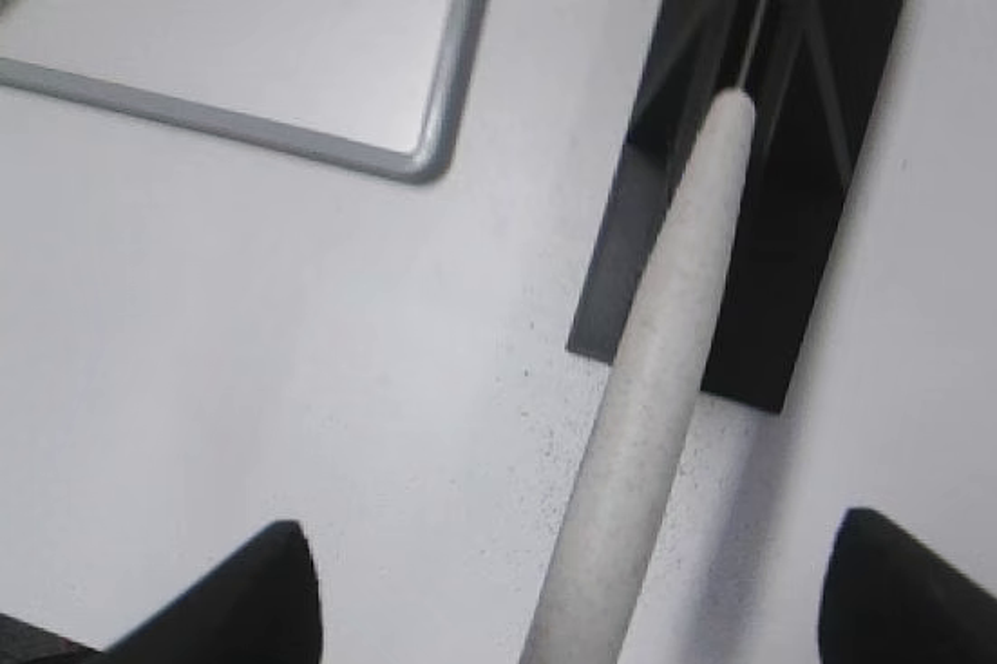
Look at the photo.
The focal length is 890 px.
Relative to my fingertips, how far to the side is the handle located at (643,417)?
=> 14mm right
